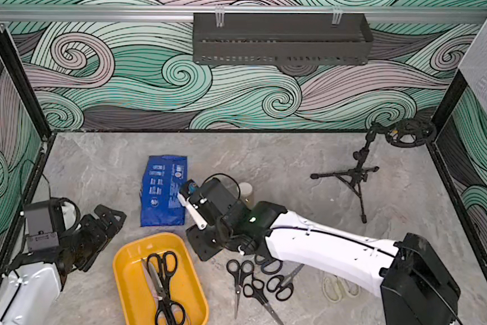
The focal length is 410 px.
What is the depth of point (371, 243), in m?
0.528
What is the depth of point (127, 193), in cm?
109.3
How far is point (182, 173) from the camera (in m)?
1.105
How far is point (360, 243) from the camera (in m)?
0.534
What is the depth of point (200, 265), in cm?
96.2
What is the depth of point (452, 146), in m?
1.188
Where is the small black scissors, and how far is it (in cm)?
(283, 286), 92.3 cm
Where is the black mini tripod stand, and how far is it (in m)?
(419, 134), 0.835 m
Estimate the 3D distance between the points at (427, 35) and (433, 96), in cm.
21.4
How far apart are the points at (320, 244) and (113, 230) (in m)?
0.416
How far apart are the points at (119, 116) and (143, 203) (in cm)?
33.6
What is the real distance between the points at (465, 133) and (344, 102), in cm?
33.4
